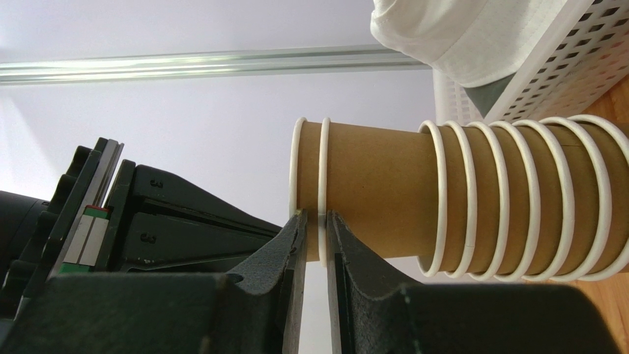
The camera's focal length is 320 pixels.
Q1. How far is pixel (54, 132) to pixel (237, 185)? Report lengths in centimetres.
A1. 35.9 centimeters

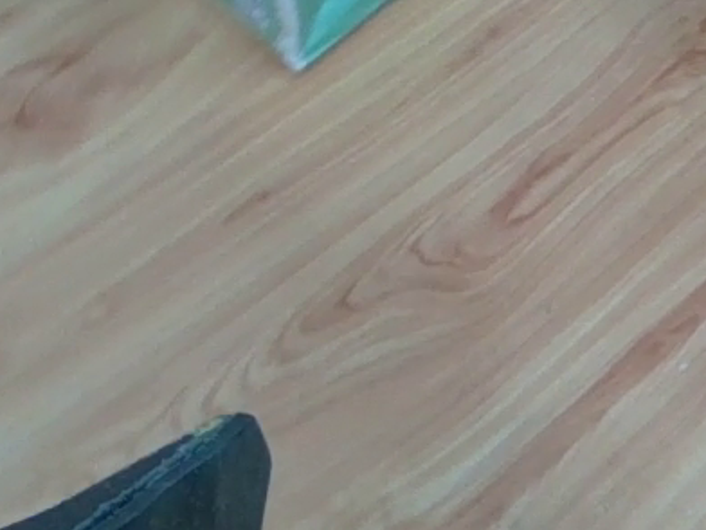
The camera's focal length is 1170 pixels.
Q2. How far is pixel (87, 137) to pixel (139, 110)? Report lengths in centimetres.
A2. 2.7 centimeters

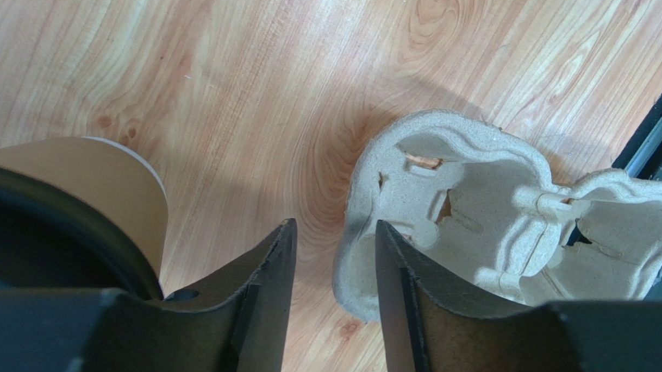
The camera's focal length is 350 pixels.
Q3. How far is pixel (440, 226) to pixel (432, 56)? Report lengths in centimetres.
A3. 9.4 centimeters

